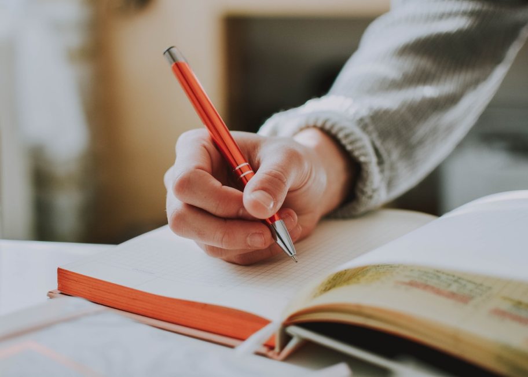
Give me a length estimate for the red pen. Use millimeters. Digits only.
130
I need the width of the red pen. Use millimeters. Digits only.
9
